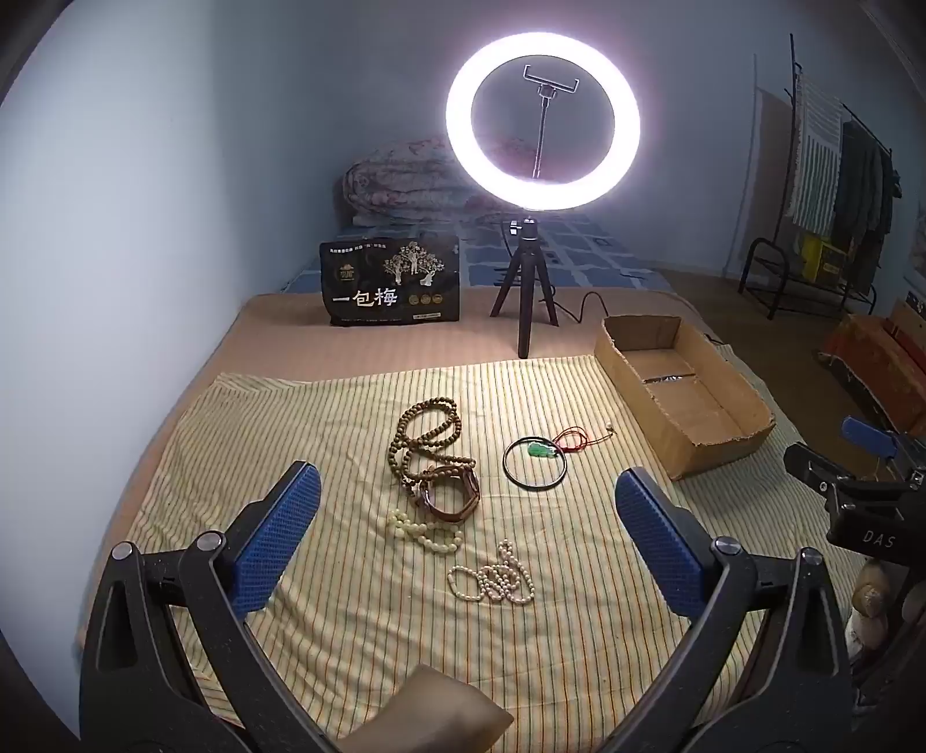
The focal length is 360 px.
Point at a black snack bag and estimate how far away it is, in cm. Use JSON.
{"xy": [374, 281], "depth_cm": 57.5}
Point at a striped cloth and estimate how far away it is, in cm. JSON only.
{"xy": [362, 607], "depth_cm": 24.6}
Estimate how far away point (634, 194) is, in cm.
159.7
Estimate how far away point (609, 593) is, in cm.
25.0
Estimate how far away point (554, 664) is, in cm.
20.3
